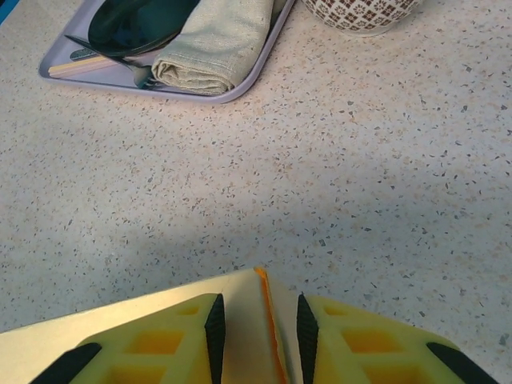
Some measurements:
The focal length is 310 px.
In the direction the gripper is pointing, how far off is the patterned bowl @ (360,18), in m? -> around 0.169 m
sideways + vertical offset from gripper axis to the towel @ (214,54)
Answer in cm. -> left by 3.7 cm; up by 6.3 cm
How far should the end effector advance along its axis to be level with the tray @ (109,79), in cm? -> around 29.0 cm
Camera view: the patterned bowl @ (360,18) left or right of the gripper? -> right
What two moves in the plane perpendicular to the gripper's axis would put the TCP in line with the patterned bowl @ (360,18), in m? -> right by 0.066 m; up by 0.087 m
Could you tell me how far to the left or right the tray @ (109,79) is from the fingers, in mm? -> left by 164 mm
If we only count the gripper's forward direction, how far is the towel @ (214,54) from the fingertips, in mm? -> around 209 mm
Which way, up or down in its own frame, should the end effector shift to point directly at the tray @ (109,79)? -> up
